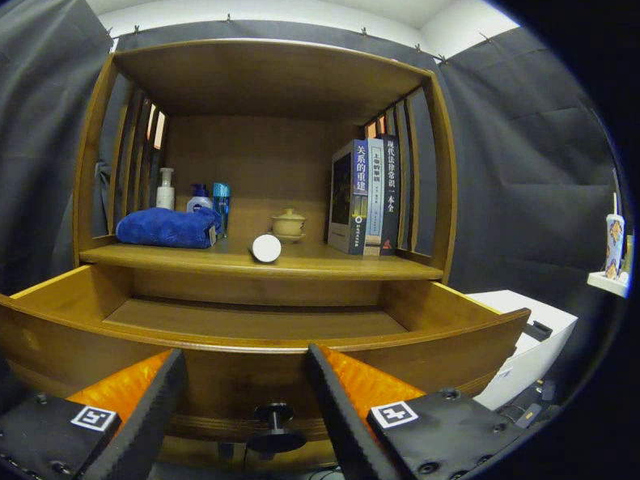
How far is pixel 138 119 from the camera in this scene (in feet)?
1.348

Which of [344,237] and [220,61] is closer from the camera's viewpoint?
[220,61]

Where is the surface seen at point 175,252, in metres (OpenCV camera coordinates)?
(-0.235, 0.025, 0.379)

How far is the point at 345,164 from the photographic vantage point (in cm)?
56.3

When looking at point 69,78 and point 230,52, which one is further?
point 69,78

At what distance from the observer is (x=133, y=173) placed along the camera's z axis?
0.443 m

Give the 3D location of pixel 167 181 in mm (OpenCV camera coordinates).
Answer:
(-376, -174, 563)

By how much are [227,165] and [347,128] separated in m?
0.373

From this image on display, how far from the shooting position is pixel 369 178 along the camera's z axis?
19.96 inches

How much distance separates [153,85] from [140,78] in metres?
0.048

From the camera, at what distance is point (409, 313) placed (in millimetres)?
448

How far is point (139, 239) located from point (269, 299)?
30.7cm

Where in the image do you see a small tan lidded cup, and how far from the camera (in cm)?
(289,224), 61.1 cm

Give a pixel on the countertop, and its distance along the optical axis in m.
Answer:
[338,265], 0.404 m

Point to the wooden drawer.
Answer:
(419, 353)

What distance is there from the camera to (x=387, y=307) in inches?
21.34

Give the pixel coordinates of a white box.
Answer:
[531,346]

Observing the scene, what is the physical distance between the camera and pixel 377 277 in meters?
0.377

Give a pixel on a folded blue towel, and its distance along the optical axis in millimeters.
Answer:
[169, 227], 418 millimeters

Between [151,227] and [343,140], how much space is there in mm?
575

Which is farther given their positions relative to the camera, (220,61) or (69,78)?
(69,78)

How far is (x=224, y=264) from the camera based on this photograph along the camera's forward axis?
0.338 m
